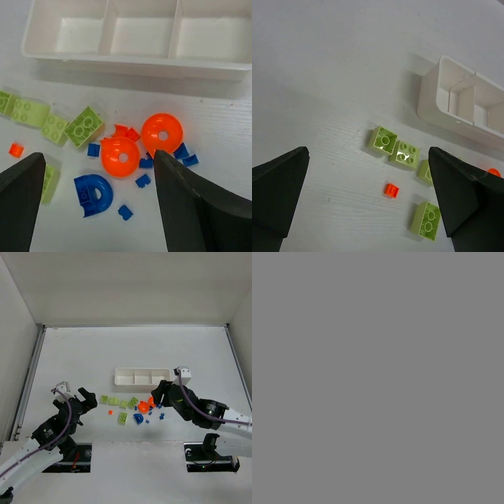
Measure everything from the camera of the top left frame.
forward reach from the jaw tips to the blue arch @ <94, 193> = 66 mm
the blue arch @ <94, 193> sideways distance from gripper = 12 mm left
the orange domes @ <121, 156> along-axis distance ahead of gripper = 94 mm
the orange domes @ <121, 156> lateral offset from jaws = 21 mm right
